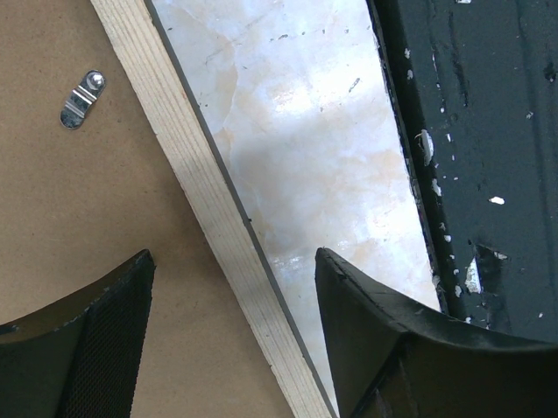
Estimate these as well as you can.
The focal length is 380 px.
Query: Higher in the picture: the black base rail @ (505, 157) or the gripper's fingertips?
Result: the black base rail @ (505, 157)
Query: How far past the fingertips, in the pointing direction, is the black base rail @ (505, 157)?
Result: about 1.2in
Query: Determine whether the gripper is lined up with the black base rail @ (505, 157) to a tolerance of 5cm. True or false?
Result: false
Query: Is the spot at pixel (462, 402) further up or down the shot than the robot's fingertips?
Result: down
